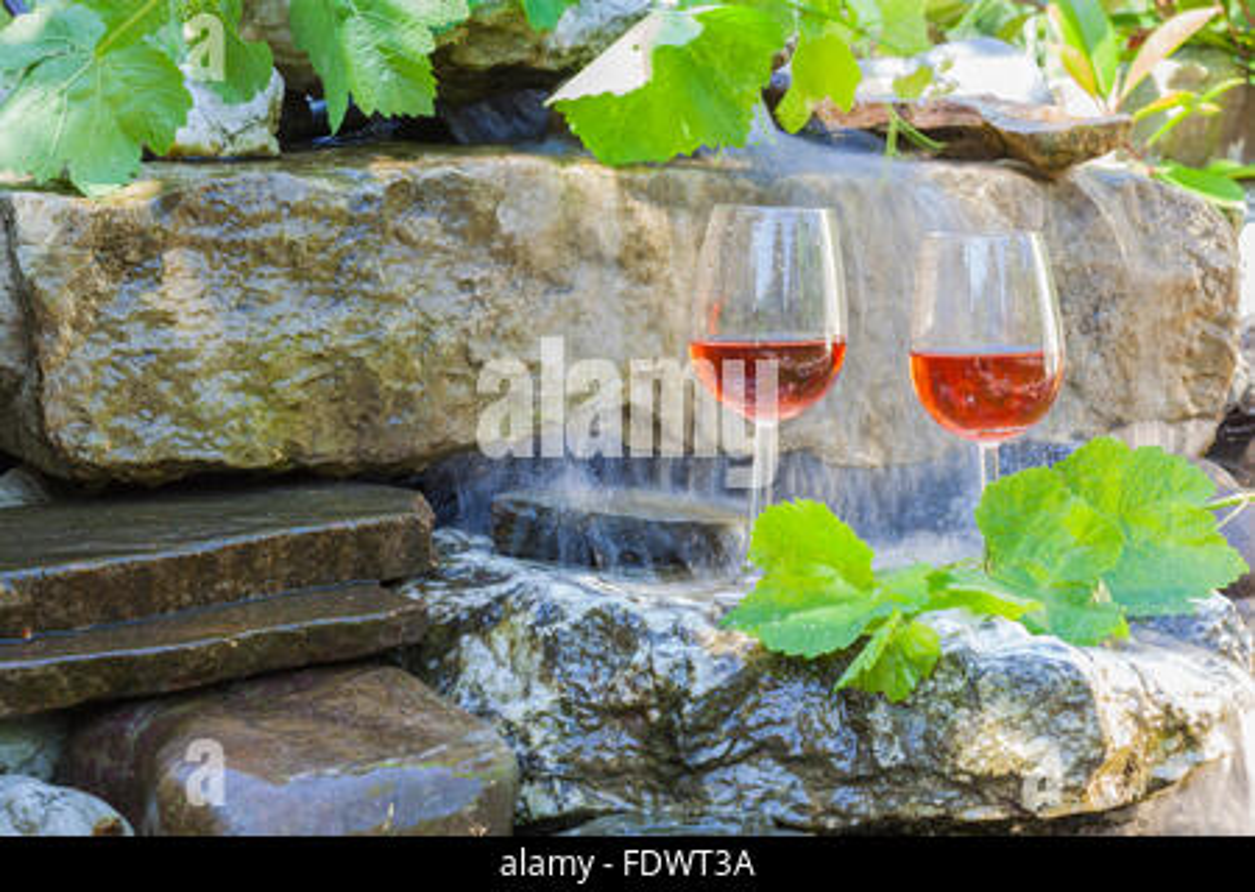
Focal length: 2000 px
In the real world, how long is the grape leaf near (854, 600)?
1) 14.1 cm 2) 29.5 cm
1)
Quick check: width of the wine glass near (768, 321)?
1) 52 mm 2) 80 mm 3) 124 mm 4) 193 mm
2)
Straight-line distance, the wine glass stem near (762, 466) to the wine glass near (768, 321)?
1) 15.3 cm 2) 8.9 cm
1)
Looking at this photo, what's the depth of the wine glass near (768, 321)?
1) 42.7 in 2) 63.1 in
1)
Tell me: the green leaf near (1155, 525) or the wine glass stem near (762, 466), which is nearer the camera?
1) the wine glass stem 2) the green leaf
2)
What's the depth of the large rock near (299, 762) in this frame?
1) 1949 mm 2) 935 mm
2)
